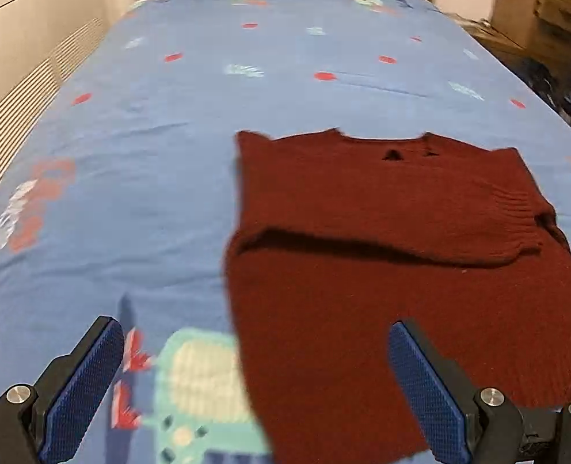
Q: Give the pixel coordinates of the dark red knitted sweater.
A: <394, 272>
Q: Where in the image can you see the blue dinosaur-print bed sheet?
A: <147, 156>
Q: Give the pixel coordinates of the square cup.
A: I don't see a square cup.
